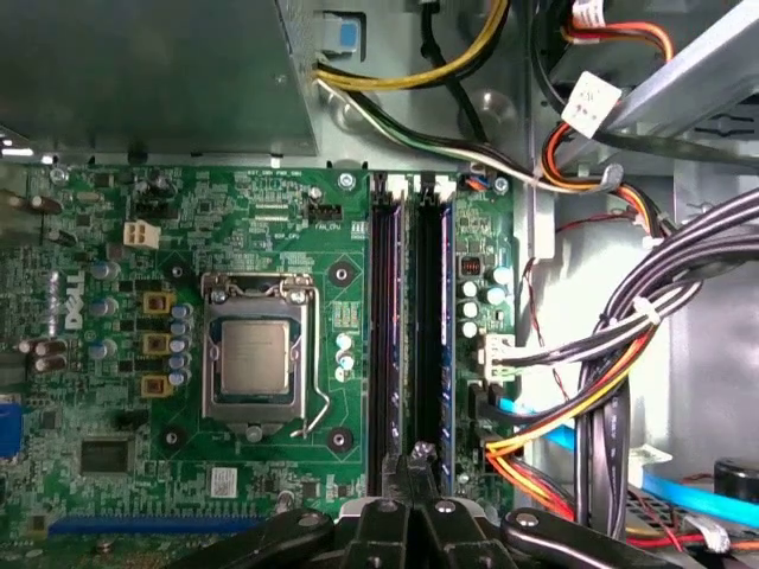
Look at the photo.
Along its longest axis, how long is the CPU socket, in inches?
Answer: 2.7 in
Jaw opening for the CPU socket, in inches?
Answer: 1.9 in
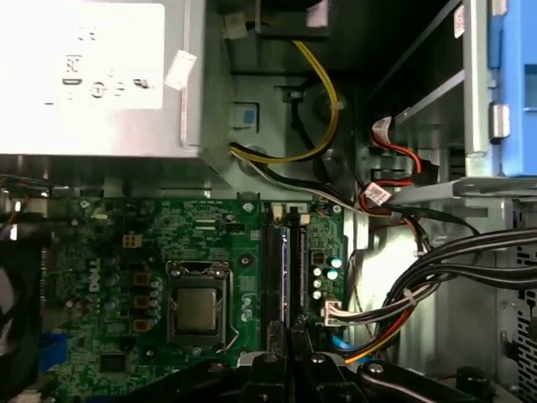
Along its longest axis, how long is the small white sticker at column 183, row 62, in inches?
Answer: 0.6 in
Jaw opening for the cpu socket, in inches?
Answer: 1.9 in
